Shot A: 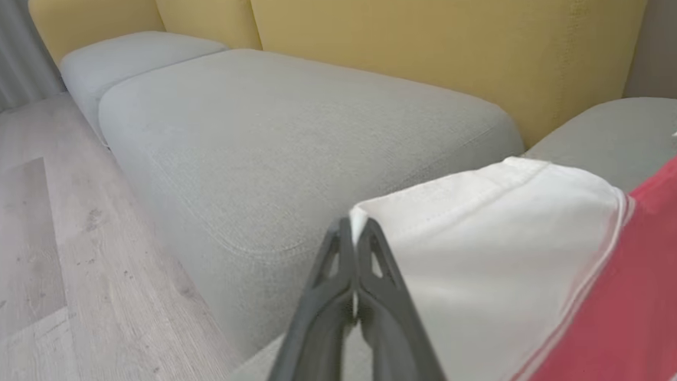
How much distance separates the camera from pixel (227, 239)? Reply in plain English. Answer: 46.2 centimetres from the camera.
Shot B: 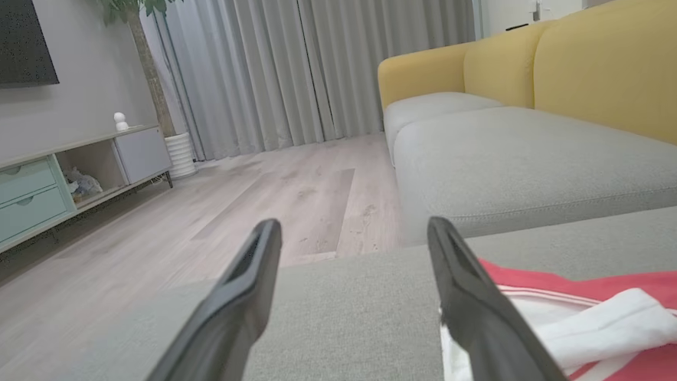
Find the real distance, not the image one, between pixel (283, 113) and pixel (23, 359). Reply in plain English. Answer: Just about 294.6 centimetres.
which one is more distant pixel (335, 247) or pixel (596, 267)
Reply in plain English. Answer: Probably pixel (335, 247).
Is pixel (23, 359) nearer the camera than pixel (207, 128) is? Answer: yes
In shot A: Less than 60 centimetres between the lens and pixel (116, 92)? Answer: no
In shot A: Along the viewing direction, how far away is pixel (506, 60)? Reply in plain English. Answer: Looks like 65.5 centimetres.
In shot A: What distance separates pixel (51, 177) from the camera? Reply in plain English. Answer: Depth: 152.1 centimetres.
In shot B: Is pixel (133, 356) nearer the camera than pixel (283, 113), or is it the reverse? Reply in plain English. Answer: Pixel (133, 356) is in front.
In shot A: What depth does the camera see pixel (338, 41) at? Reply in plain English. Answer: That's 101.3 centimetres.
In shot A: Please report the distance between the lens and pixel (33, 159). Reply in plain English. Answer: Around 170.7 centimetres.
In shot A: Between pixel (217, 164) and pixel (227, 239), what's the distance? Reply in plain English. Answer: That's roughly 17.1 centimetres.
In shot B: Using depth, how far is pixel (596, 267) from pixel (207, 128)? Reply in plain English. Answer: The distance is about 386.0 centimetres.
